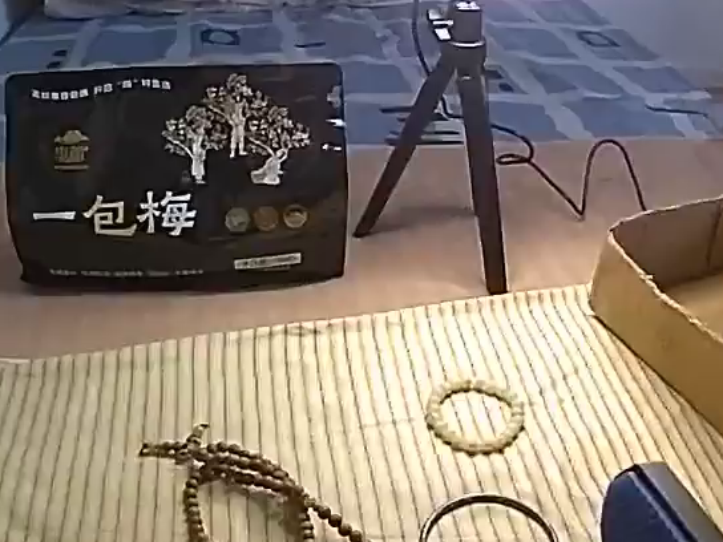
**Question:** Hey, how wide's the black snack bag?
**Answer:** About 151 millimeters

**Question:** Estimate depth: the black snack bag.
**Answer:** About 554 millimeters

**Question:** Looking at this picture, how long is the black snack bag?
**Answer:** About 233 millimeters

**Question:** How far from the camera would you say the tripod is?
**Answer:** About 533 millimeters

